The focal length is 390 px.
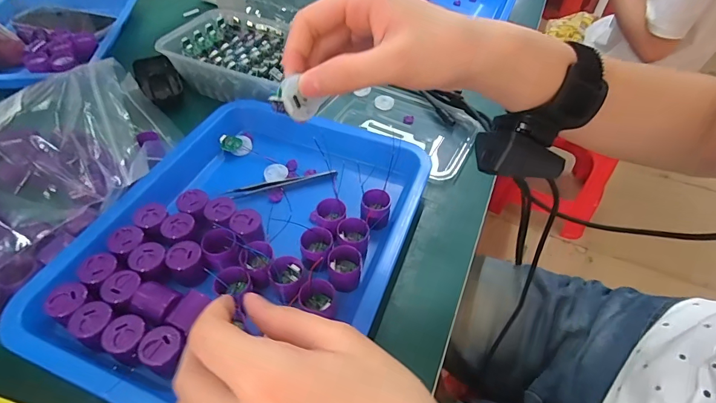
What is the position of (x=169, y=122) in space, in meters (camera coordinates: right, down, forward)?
(-0.232, -0.097, 0.486)

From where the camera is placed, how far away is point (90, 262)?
326 mm

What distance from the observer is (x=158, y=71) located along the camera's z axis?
54.9cm

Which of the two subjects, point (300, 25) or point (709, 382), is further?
point (709, 382)

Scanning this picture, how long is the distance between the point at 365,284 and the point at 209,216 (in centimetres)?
15.7

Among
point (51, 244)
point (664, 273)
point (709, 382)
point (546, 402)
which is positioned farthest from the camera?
point (664, 273)

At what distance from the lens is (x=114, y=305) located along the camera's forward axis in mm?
305

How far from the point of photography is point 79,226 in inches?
14.11

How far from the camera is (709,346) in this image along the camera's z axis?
33.4 cm

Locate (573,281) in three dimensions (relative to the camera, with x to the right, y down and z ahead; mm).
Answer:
(269, 100, 493)

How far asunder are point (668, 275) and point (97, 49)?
5.482ft

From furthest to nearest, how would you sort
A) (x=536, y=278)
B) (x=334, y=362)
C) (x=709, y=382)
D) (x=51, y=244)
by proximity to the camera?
(x=536, y=278) → (x=51, y=244) → (x=709, y=382) → (x=334, y=362)

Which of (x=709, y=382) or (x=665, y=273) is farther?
(x=665, y=273)

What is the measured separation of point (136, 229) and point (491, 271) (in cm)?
40.0

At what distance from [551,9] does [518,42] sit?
2228 mm

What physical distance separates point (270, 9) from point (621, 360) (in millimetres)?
754

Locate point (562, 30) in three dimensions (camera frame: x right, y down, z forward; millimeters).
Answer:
(544, -454, 1049)

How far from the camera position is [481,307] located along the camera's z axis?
1.524 ft

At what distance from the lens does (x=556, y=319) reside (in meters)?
0.44

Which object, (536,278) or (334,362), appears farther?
(536,278)

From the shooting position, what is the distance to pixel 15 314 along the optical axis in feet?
0.95

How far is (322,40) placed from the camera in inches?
9.46

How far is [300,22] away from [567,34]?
3.440ft
